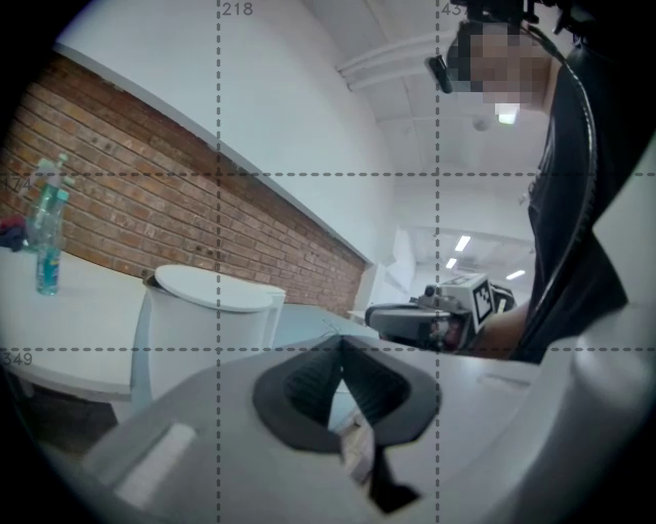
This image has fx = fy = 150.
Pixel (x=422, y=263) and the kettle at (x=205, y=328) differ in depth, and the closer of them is the kettle at (x=205, y=328).
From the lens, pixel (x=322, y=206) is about 43.0 inches away.
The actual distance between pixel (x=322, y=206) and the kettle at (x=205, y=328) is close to 42.7 inches.
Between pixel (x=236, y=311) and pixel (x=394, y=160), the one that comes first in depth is pixel (x=236, y=311).
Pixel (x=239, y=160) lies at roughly 24.0 inches from the camera.
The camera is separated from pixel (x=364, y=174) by 59.5 inches.
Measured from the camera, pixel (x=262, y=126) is 24.0 inches away.
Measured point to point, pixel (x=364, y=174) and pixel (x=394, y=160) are 42.0 inches apart.
